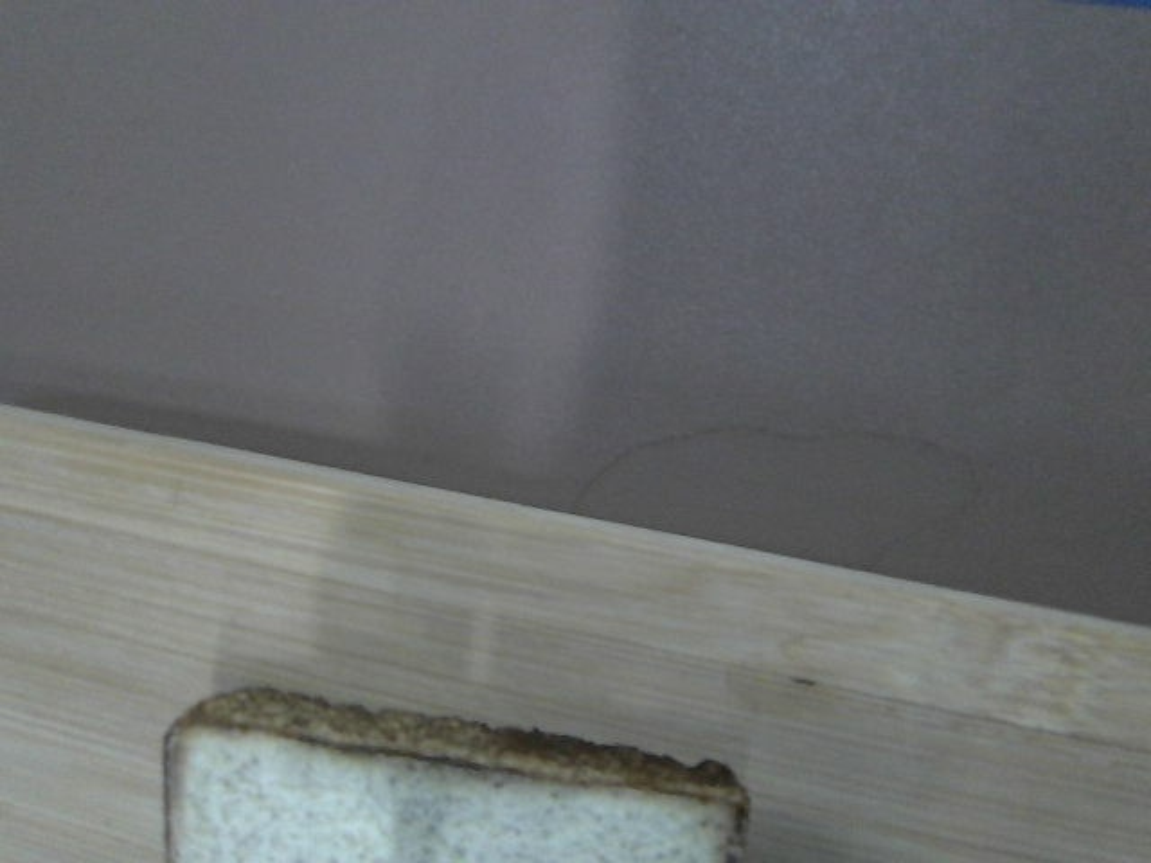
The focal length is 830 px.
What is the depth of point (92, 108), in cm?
19.3
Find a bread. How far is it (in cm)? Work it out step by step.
Location: (277, 777)
Opposite edges: (166, 775), (732, 775)
Apparent span = 732 - 166 = 566 px
Real span ≈ 10.7 cm
Distance from the camera = focal length * real span / apparent span = 830 * 10.7 / 566 = 15.7 cm
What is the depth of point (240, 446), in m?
0.191
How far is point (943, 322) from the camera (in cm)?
16.1
